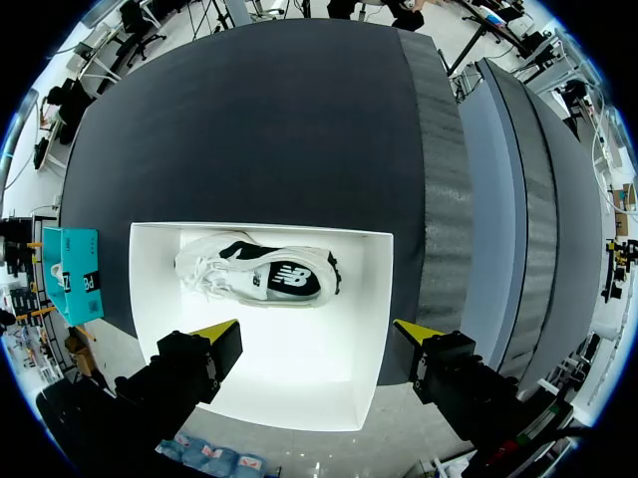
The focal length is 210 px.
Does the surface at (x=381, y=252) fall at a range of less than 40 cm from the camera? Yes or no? yes
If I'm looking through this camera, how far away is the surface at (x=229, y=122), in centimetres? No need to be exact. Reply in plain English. From the lens, the surface at (x=229, y=122) is about 37 cm away.
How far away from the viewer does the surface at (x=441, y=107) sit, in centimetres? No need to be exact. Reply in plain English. In this image, the depth of the surface at (x=441, y=107) is roughly 35 cm.
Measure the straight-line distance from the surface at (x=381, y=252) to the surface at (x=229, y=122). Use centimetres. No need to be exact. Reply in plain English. Taking depth into account, the surface at (x=381, y=252) and the surface at (x=229, y=122) are 39 cm apart.
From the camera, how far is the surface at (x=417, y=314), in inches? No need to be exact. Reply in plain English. The estimated depth of the surface at (x=417, y=314) from the camera is 14 in.
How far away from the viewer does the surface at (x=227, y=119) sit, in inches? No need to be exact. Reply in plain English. Looking through the camera, the surface at (x=227, y=119) is about 14 in away.
